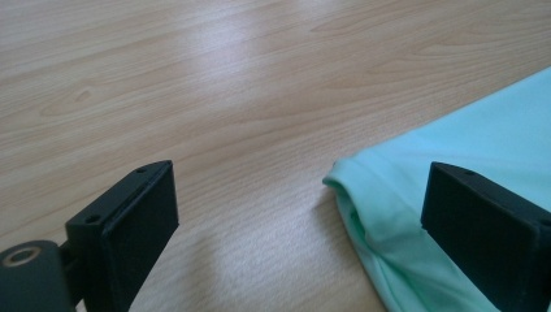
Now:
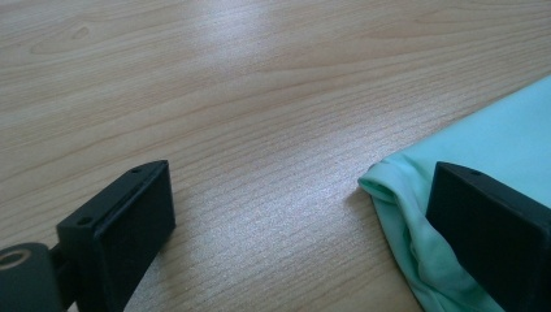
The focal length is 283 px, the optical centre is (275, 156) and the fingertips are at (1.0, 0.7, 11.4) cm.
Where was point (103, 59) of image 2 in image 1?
[103, 117]
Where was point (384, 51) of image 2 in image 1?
[340, 99]
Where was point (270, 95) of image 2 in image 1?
[245, 143]
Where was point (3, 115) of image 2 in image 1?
[17, 171]
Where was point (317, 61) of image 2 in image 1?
[284, 111]
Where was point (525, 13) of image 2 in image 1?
[457, 62]
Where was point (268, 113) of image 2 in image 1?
[242, 159]
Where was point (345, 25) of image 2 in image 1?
[308, 78]
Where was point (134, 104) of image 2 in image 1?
[129, 156]
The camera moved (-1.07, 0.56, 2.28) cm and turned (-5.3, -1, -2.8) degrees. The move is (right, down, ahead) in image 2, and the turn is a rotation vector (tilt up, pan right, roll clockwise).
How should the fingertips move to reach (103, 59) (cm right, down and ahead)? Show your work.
In image 1: (103, 117)
Lens distortion: small
With the camera's turn undone = (103, 117) rotated by (5.3, 1, 2.8) degrees = (109, 82)
Parallax in y = 82 - 59 = 23 px
Pixels from centre = 82 - 156 = -74 px
Depth = (focal length * move down - pixels from centre * move ahead) / parallax = (283 * 0.56 - (-74) * 2.28) / 23 = (158.48 - (-168.72)) / 23 = 327.2 / 23 = 14.2 cm
Right of the camera = (x - centre x) * depth / focal length = (103 - 275) * 14.2 / 283 = -8.6 cm
Down from the camera = (y - centre y) * depth / focal length = (59 - 156) * 14.2 / 283 = -4.9 cm
Offset = (right, down, depth) - fingertips = (-8.6, -4.9, 14.2) - (1.0, 0.7, 11.4) = (-9.6, -5.6, 2.8) cm
Between the fingers? no
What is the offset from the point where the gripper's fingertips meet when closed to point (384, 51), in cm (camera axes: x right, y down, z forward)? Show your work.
In image 1: (340, 99)
Lens distortion: small
With the camera's turn undone = (340, 99) rotated by (5.3, 1, 2.8) degrees = (350, 74)
Parallax in x = 350 - 384 = -34 px
Pixels from centre = 350 - 275 = 75 px
Depth = (focal length * move right - pixels from centre * move ahead) / parallax = (283 * (-1.07) - 75 * 2.28) / (-34) = (-302.81 - 171) / (-34) = -473.81 / (-34) = 13.9 cm
Right of the camera = (x - centre x) * depth / focal length = (384 - 275) * 13.9 / 283 = 5.4 cm
Down from the camera = (y - centre y) * depth / focal length = (51 - 156) * 13.9 / 283 = -5.2 cm
Offset = (right, down, depth) - fingertips = (5.4, -5.2, 13.9) - (1.0, 0.7, 11.4) = (4.4, -5.9, 2.5) cm
Between the fingers? no
